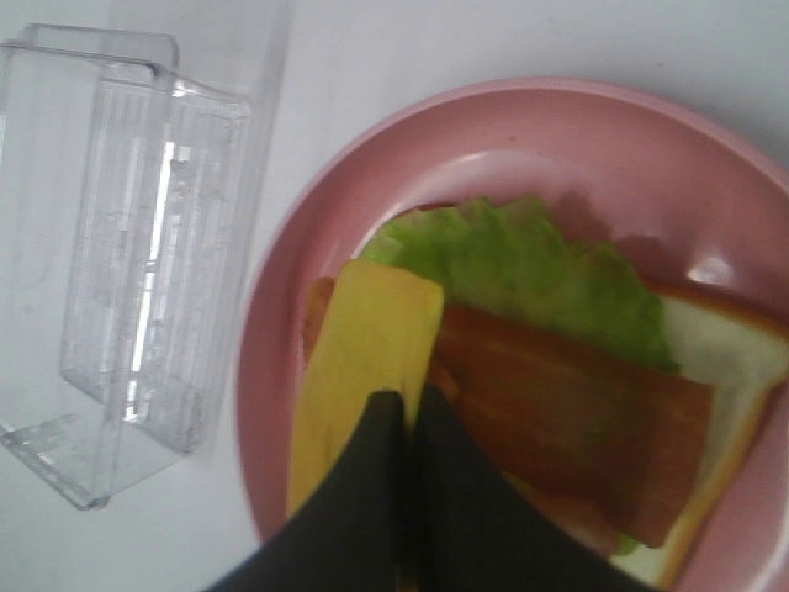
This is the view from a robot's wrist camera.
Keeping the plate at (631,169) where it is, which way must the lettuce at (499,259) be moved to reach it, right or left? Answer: Right.
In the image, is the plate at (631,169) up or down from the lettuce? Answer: Up.
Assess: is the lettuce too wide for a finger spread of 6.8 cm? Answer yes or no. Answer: No.
